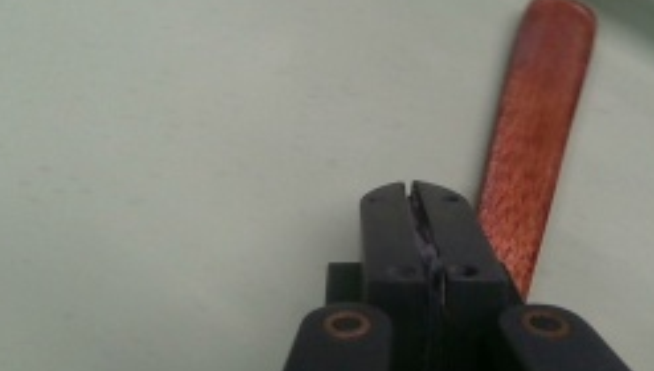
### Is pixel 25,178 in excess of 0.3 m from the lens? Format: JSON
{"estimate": false}

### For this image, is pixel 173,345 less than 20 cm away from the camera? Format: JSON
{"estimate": true}

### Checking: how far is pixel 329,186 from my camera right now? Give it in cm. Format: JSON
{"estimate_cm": 11.9}

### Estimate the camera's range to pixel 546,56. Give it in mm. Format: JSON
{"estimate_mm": 120}

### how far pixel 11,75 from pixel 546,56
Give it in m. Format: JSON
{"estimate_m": 0.117}

